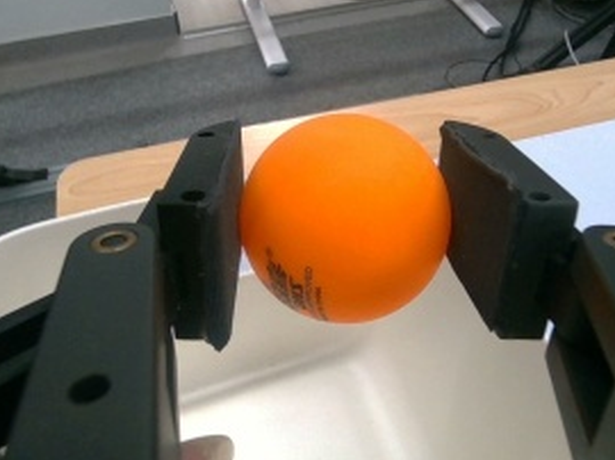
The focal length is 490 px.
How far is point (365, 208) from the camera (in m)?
0.10
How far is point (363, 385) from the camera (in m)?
0.28
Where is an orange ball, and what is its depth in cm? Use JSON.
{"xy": [345, 208], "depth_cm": 9.7}
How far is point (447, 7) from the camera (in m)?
1.89
